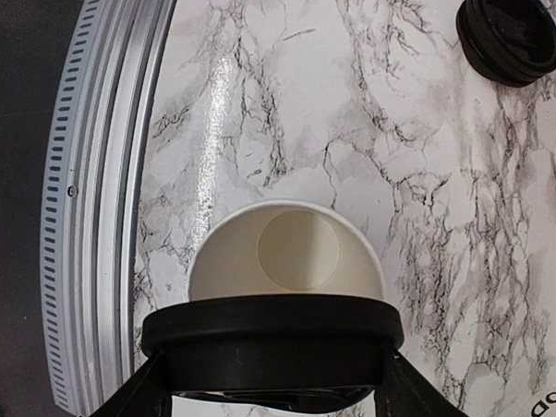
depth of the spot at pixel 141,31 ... 26 cm
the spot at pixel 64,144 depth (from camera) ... 27 cm
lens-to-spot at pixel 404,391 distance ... 7 cm
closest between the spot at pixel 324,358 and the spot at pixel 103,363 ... the spot at pixel 324,358
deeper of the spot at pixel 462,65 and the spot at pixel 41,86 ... the spot at pixel 41,86
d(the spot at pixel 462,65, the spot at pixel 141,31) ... 30 cm
